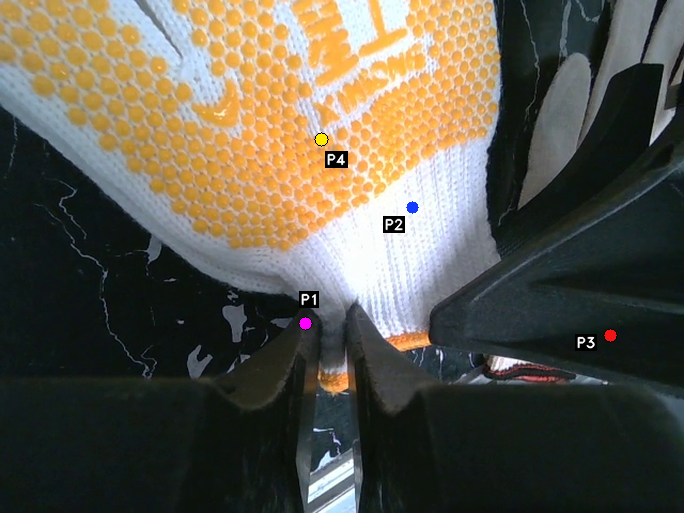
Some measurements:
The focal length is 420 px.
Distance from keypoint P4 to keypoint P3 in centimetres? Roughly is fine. 10 centimeters
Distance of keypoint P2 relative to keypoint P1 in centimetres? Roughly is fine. 5 centimeters
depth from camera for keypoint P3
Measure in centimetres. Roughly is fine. 12 centimeters
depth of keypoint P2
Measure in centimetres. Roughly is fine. 14 centimeters
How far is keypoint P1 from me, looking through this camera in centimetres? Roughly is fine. 12 centimeters
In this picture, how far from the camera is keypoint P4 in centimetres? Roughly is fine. 12 centimeters
